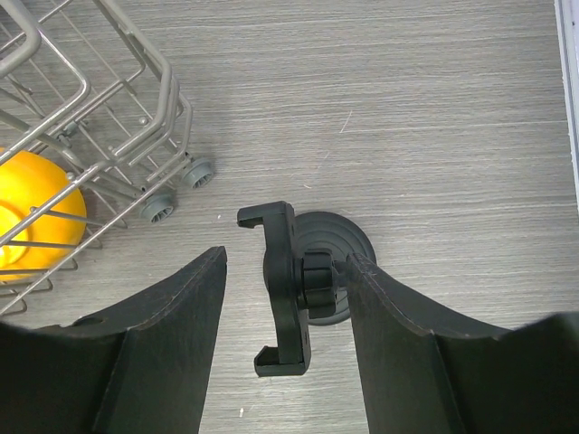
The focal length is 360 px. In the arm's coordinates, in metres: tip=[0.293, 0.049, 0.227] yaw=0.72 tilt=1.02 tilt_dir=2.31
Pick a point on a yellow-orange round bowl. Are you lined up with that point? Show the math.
Yellow-orange round bowl: pixel (31, 178)
Where the gripper would land if lowered straight down: (284, 259)
Offset right in the image ≈ -0.199 m
Offset up in the image ≈ 0.063 m
Image right, in the arm's axes = (cos(yaw), sin(yaw)) = (cos(0.72), sin(0.72)) = (0.752, 0.659)
Image up, in the arm's axes = (-sin(yaw), cos(yaw)) = (-0.659, 0.752)
Move = offset right × image right + offset up × image up = -0.199 × (0.752, 0.659) + 0.063 × (-0.659, 0.752) = (-0.191, -0.084) m
Target = tip + move = (0.293, 0.049) + (-0.191, -0.084) = (0.102, -0.035) m
Length of the move = √((-0.191)² + (-0.084)²) = 0.209 m
Lined up (within 0.02 m)? 0.209 ≥ 0.02, so no
